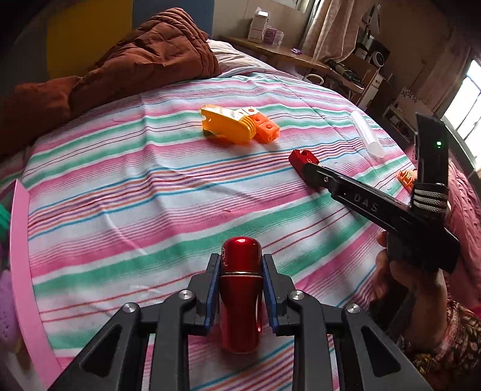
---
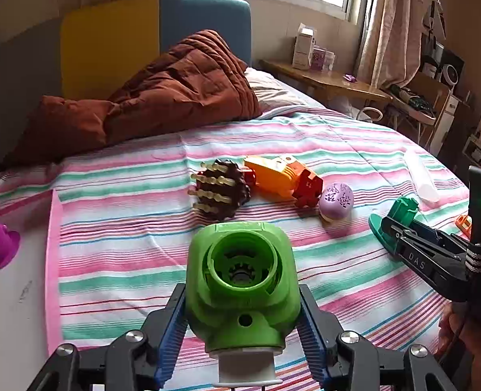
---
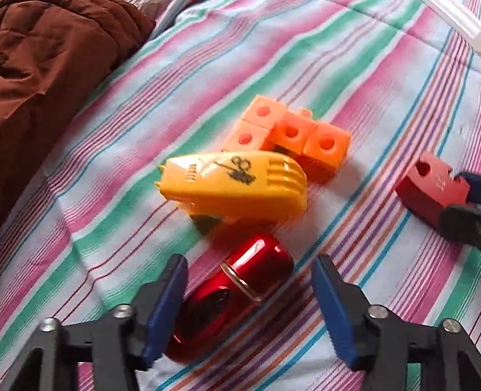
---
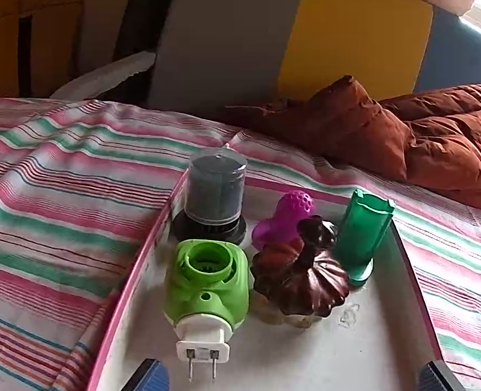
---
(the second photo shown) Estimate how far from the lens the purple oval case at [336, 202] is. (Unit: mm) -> Approximately 271 mm.
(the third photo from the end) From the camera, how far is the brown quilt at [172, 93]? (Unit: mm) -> Approximately 397 mm.
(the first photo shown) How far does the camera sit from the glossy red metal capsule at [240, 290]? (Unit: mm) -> Approximately 93 mm.
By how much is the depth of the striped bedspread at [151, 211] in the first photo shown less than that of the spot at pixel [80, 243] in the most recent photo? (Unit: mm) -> 109 mm.
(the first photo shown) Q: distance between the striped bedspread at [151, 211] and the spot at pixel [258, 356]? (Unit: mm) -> Approximately 140 mm.
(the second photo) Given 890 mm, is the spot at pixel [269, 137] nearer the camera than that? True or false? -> True.
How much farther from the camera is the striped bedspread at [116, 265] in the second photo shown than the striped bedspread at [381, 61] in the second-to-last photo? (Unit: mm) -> 26 mm.
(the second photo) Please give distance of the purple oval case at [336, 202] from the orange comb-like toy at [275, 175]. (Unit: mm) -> Approximately 83 mm.
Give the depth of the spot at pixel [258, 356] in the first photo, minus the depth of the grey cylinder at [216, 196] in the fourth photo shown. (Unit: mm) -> -151 mm.
